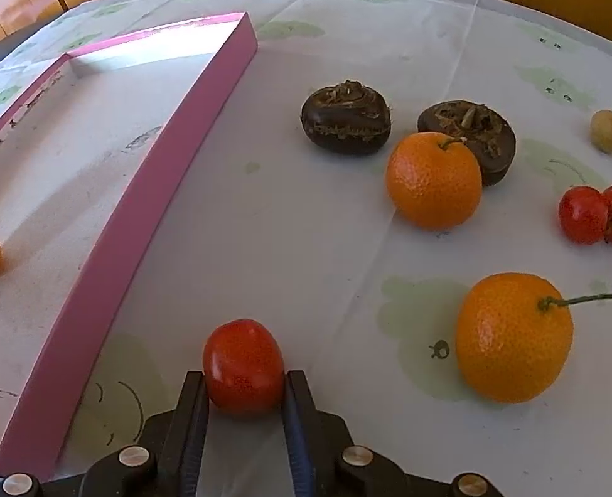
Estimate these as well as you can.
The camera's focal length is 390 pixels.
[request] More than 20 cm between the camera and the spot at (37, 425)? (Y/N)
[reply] N
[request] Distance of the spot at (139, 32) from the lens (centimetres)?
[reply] about 25.9 cm
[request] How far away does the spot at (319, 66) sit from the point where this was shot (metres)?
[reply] about 0.238 m
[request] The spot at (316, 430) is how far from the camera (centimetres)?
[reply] about 8.8 cm
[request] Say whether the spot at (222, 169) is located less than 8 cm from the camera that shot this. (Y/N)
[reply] N
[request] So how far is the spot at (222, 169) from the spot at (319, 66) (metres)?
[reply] about 0.110 m
